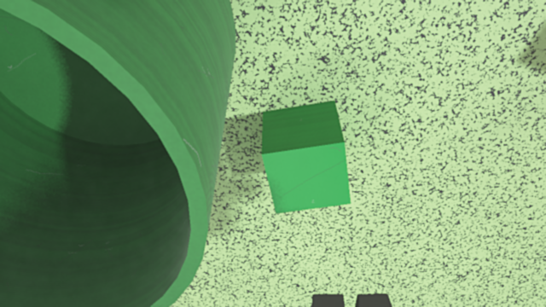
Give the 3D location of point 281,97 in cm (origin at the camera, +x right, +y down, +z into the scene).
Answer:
(0.3, -1.9, 15.3)

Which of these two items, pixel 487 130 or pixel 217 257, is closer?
pixel 487 130

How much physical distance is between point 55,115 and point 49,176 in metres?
0.024

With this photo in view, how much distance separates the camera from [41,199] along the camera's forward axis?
13.2cm

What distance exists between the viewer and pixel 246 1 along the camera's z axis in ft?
0.438

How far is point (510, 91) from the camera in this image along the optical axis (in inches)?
5.99

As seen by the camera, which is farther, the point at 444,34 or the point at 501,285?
the point at 501,285

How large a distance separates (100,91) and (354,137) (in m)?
0.089

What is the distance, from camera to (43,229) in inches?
4.90

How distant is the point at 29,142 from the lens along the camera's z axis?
5.71 inches

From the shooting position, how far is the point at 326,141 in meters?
0.135

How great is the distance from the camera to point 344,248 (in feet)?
0.651

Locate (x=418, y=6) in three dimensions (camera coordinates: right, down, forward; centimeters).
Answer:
(4.4, -4.4, 13.5)

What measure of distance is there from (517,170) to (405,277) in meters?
0.072

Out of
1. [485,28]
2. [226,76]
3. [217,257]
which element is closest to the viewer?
[226,76]

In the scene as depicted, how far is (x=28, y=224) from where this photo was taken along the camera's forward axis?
0.124 m

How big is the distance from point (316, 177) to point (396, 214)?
0.201 ft
